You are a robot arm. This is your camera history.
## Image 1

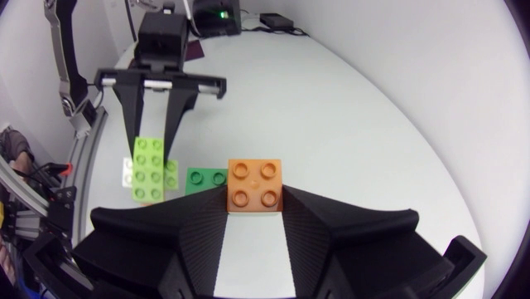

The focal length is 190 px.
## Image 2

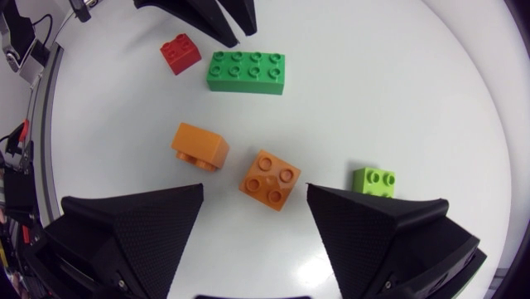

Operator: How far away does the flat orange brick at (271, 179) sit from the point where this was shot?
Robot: 12.2 centimetres
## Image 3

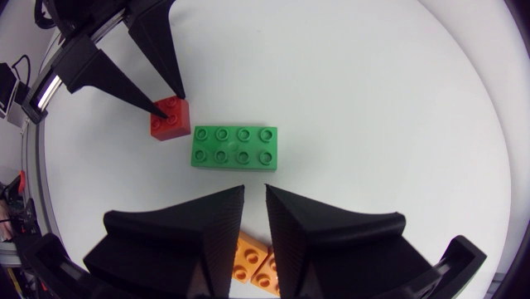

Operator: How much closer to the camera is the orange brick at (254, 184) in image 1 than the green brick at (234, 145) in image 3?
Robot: 2.6 centimetres
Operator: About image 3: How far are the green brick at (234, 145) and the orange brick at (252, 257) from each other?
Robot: 8.3 centimetres
